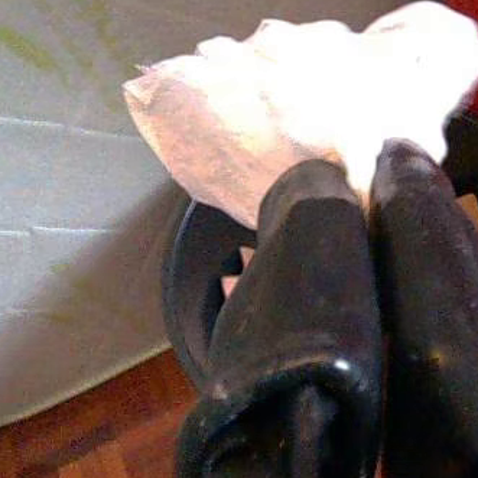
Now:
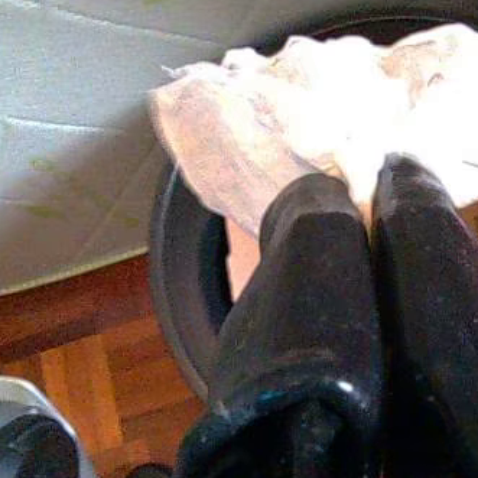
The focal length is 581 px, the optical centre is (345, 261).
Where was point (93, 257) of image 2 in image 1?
[105, 366]
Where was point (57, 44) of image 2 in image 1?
[77, 154]
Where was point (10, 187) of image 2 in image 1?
[36, 292]
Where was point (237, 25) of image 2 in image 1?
hidden
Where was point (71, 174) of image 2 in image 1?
[87, 274]
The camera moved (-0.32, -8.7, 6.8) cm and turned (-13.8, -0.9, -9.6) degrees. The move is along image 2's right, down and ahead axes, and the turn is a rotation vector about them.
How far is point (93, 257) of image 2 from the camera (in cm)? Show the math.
In image 1: (105, 366)
Lens distortion: small
With the camera's turn undone = (105, 366) rotated by (13.8, 0.9, 9.6) degrees = (115, 185)
Parallax in y = 185 − 257 = -72 px
Pixels from centre = 185 − 261 = -76 px
Depth = (focal length × move down − pixels from centre × move ahead) ÷ parallax = (581 × (-8.7) − (-76) × 6.8) ÷ (-72) = (-5054.7 − (-516.8)) ÷ (-72) = -4537.9 ÷ (-72) = 63.0 cm
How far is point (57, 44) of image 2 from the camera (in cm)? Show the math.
In image 1: (77, 154)
Lens distortion: small
With the camera's turn undone = (77, 154) rotated by (13.8, 0.9, 9.6) degrees = (101, -46)
Parallax in y = -46 − 44 = -90 px
Pixels from centre = -46 − 261 = -307 px
Depth = (focal length × move down − pixels from centre × move ahead) ÷ parallax = (581 × (-8.7) − (-307) × 6.8) ÷ (-90) = (-5054.7 − (-2087.6)) ÷ (-90) = -2967.1 ÷ (-90) = 33.0 cm
